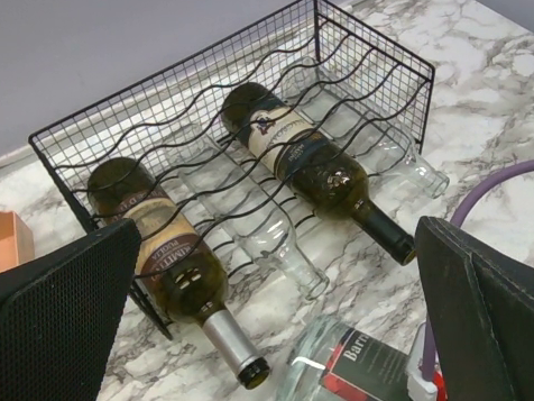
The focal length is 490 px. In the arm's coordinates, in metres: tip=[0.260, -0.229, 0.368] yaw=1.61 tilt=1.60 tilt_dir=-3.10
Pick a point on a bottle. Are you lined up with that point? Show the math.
Bottle: at (187, 289)
Spot straight below the gripper: below the image
Gap right in the image ≈ -0.105 m
Gap up in the image ≈ 0.130 m
Image right, in the arm's axes = (cos(yaw), sin(yaw)) = (cos(1.61), sin(1.61)) = (-0.039, 0.999)
Image up, in the arm's axes = (-sin(yaw), cos(yaw)) = (-0.999, -0.039)
Move = gap right × image right + gap up × image up = -0.105 × (-0.039, 0.999) + 0.130 × (-0.999, -0.039) = (-0.126, -0.110) m
New position = tip + move = (0.260, -0.229) + (-0.126, -0.110) = (0.134, -0.339) m
Distance to move = √((-0.126)² + (-0.110)²) = 0.167 m
Lined up (within 0.02 m)? 0.167 ≥ 0.02, so no
